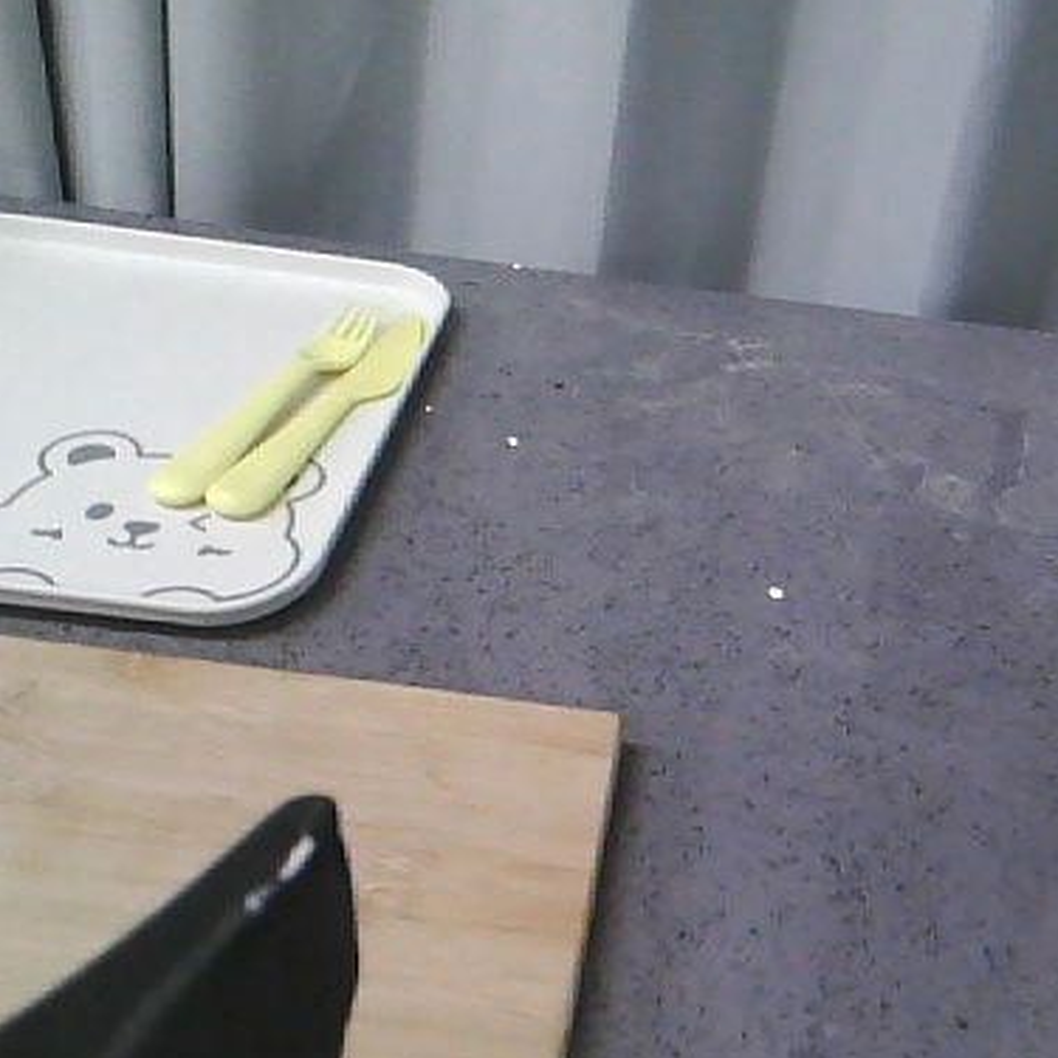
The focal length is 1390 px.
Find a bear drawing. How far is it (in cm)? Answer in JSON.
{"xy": [83, 526], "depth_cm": 49.3}
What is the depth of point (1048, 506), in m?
0.580
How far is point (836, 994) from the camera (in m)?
0.370
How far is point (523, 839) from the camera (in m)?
0.381
